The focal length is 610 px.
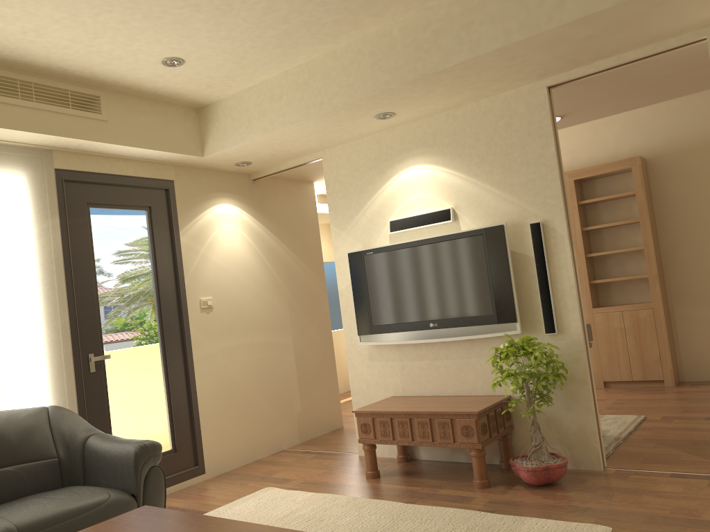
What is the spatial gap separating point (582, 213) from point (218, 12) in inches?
194

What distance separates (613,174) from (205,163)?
4.46 metres

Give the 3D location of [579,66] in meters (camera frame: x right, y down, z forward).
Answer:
(1.44, -1.28, 3.94)

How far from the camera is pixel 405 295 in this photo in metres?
4.69

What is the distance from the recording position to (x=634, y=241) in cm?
683

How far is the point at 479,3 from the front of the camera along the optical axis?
354cm

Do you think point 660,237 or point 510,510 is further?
point 660,237

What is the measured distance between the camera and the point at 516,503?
3.57 m

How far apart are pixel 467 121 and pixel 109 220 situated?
109 inches

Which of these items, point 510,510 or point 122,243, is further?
point 122,243

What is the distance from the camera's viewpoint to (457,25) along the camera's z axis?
11.9 feet

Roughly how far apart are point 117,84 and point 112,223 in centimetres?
103

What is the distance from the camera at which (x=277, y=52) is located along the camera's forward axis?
4118 mm

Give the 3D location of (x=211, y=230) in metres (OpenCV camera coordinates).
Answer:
(-1.25, -0.31, 5.36)

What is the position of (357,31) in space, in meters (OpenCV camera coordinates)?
(0.02, -1.51, 3.95)

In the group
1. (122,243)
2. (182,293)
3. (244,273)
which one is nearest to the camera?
(122,243)

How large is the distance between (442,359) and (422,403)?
40 cm

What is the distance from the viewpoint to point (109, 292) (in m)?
4.58

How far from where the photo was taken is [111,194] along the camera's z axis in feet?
15.3

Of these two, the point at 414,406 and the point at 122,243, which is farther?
the point at 122,243

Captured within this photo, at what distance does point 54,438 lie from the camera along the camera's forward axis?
3672mm

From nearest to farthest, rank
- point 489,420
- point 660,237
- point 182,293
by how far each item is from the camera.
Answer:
point 489,420 → point 182,293 → point 660,237

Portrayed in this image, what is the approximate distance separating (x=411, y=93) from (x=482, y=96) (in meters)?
0.58
